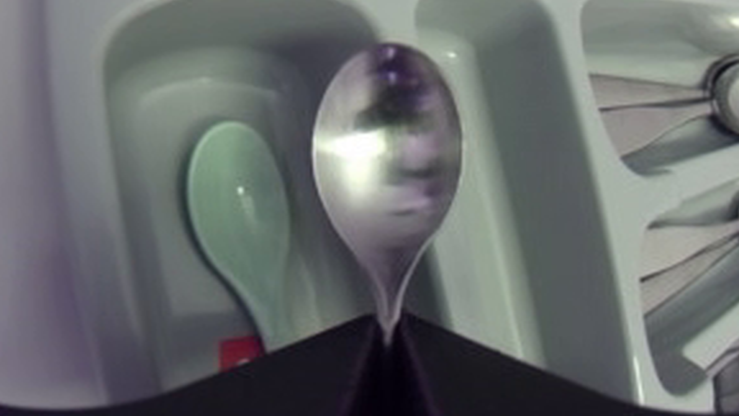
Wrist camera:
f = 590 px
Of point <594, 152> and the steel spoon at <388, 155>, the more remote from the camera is point <594, 152>.
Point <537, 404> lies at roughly 0.06 meters from the camera.
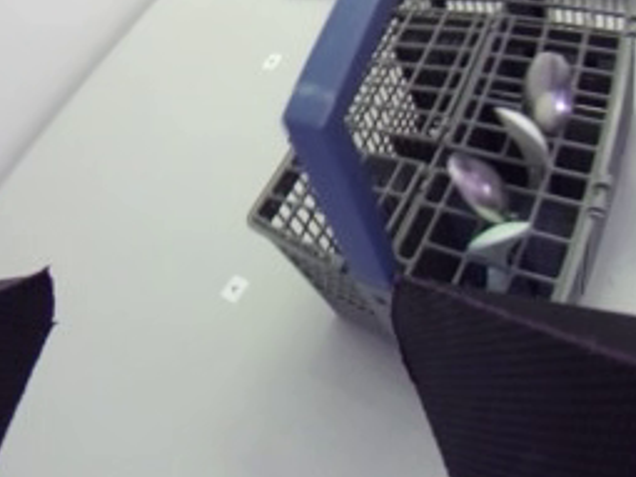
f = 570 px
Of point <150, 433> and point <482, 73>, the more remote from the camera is point <150, 433>.
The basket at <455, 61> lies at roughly 0.27 meters from the camera.
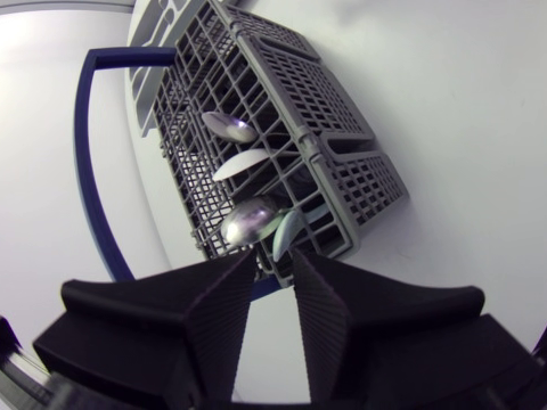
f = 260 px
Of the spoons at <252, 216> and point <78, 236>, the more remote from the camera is point <78, 236>.
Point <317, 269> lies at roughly 0.07 meters from the camera.
